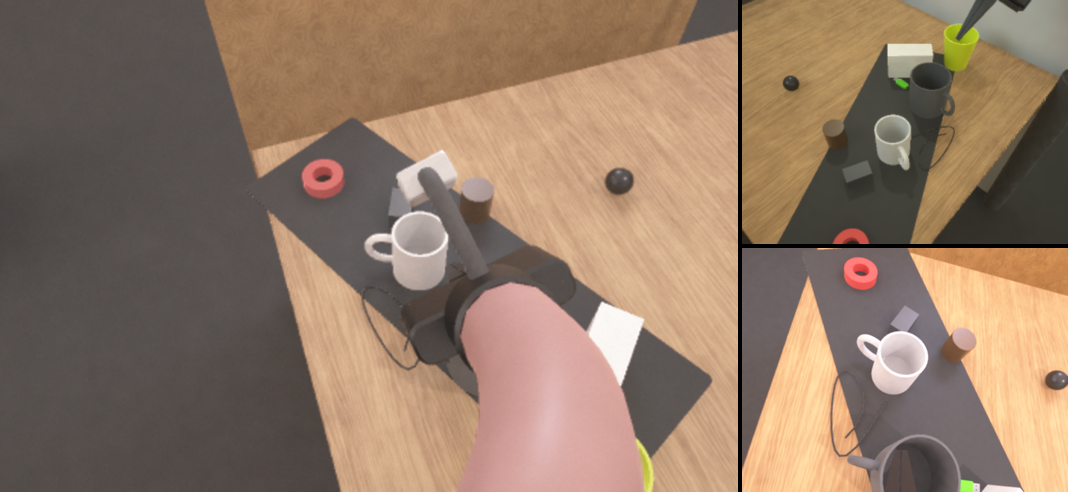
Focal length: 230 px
- closer: the plug at column 969, row 486 or the mug at column 897, row 359: the plug
- the cylinder at column 958, row 345 camera distance: 0.388 meters
- distance camera to the point at column 967, row 334: 0.402 meters
